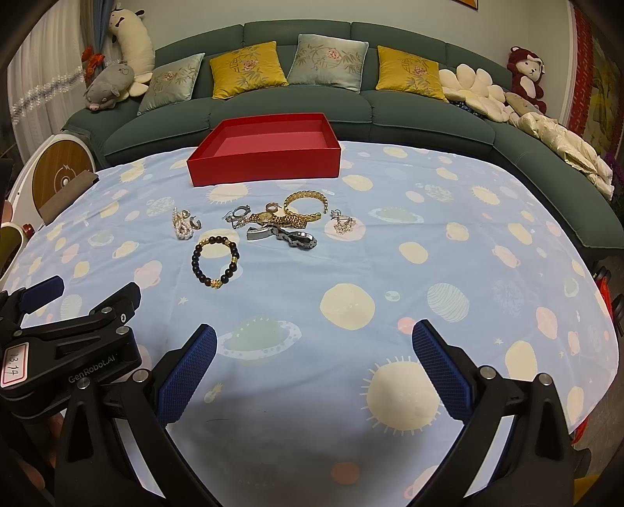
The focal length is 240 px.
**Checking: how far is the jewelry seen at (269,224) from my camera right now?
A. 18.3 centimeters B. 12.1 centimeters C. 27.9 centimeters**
C

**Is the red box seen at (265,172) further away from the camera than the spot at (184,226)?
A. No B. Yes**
B

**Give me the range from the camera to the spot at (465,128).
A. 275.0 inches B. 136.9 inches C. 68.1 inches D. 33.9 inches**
D

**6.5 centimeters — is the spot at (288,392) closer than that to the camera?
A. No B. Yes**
A

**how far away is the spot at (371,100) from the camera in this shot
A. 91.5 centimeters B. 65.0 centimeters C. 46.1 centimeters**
A

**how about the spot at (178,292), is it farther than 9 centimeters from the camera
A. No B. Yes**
B

